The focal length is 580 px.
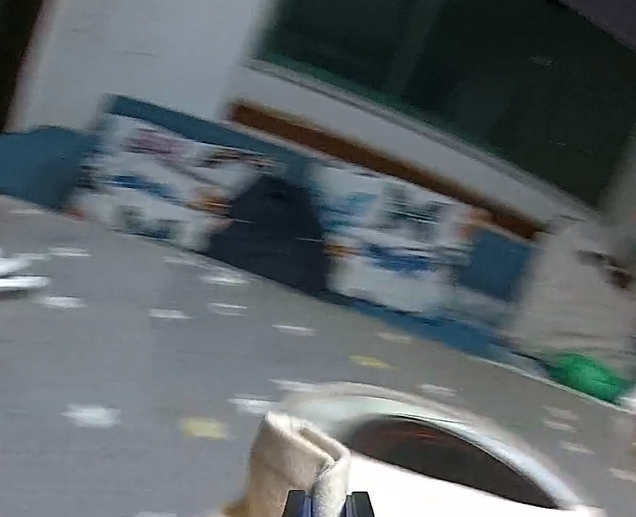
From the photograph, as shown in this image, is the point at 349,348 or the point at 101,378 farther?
the point at 349,348

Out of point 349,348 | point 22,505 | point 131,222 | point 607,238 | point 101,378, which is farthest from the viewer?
point 607,238

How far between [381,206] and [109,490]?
170.7cm

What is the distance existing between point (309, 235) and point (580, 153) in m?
1.848

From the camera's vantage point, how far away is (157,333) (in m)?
0.455

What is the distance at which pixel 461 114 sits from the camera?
2.699 m

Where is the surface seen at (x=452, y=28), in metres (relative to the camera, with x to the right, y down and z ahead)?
(0.636, -1.143, 2.581)

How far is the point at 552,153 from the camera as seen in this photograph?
2.772 metres

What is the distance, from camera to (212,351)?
1.517 ft

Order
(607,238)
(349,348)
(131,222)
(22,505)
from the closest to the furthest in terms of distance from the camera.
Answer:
(22,505) → (349,348) → (131,222) → (607,238)

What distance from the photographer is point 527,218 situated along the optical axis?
2220 millimetres

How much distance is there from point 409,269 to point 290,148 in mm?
598

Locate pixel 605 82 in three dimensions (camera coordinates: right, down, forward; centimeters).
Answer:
(150.9, -100.3, 270.0)

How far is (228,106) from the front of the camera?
203.4 cm

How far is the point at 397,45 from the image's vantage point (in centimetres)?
258.5

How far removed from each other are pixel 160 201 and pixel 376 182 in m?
0.709

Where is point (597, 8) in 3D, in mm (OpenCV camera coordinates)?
(1439, -1396, 2577)

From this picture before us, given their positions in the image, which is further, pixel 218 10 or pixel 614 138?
pixel 614 138

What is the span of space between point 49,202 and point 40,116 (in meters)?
0.602

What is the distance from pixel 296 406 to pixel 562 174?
9.053 feet

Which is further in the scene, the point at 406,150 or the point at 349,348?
the point at 406,150

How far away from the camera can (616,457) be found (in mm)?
577

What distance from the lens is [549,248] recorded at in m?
2.047
